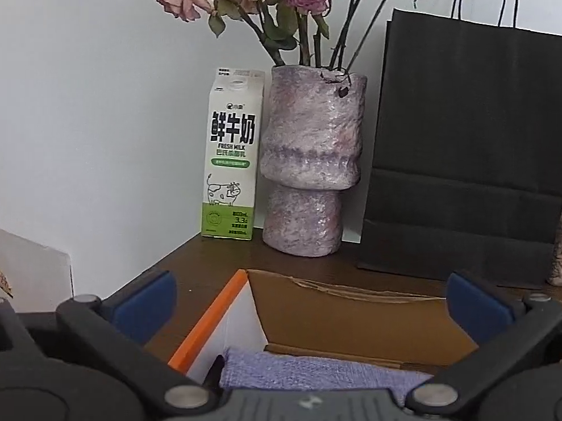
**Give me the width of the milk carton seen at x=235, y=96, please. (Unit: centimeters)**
7.0 centimeters

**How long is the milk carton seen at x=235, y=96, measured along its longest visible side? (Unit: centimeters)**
23.2 centimeters

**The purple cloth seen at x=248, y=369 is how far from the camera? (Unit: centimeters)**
17.1 centimeters

